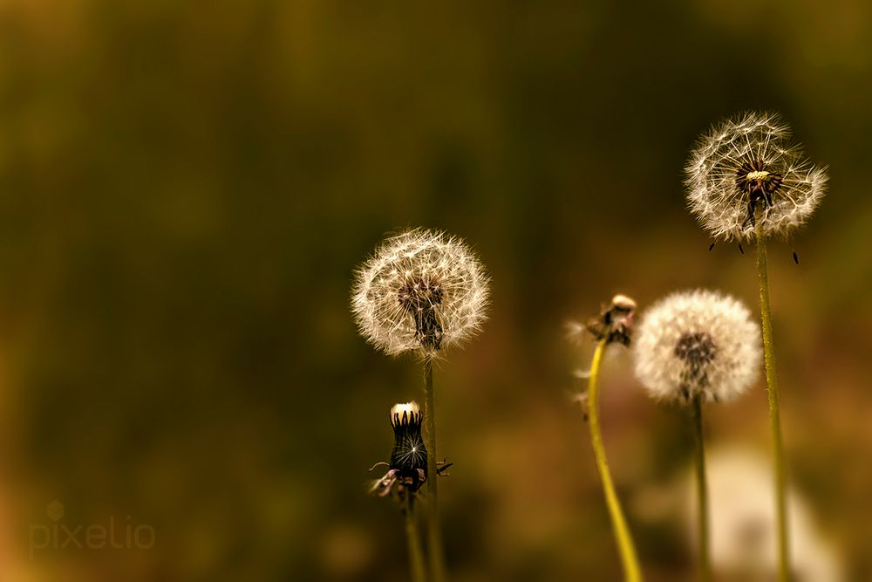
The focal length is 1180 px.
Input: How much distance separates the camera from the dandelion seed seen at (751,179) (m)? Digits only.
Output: 0.349
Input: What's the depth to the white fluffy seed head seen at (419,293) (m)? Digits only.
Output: 0.368
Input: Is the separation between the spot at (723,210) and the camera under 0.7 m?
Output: yes
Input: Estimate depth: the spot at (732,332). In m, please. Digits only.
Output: 0.372
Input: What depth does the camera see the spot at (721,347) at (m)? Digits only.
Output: 0.369
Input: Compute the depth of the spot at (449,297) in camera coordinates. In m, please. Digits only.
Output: 0.371
